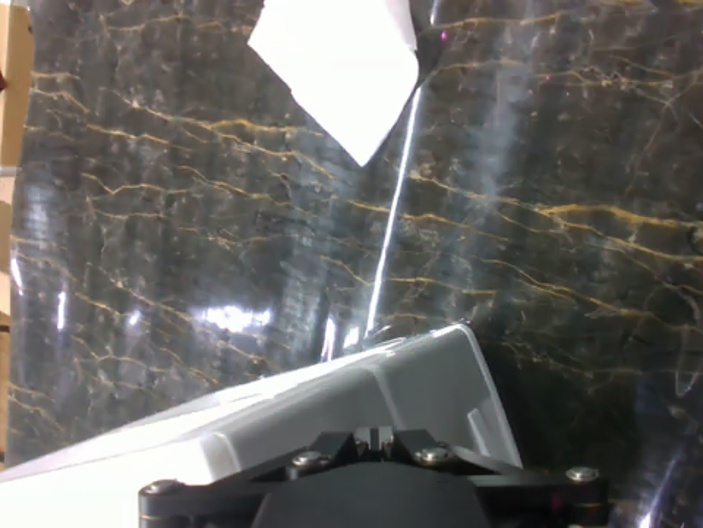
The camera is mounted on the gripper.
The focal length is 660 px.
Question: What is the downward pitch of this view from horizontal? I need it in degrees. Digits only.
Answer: 54

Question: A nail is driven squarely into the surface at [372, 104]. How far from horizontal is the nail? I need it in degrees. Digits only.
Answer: 79

